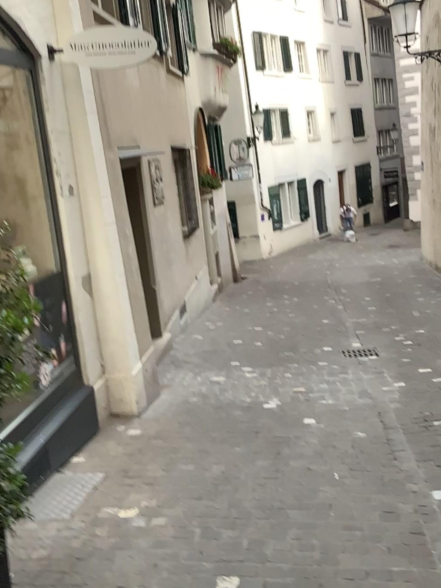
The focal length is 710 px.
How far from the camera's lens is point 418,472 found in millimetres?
3908

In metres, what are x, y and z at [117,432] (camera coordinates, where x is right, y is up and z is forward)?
(-0.72, -0.97, 5.02)

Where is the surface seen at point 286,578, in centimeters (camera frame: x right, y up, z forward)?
(26, -114, 290)

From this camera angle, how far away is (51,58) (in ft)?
15.6

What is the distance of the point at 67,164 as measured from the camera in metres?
4.92

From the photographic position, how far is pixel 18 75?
458 cm

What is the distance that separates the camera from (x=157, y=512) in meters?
3.59

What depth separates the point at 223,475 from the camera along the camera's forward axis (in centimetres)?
404

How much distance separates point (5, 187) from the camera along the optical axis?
4883mm

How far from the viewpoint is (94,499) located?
3.81 m

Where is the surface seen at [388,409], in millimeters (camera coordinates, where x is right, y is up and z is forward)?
(1185, -812, 5030)

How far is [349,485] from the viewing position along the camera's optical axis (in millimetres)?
3800
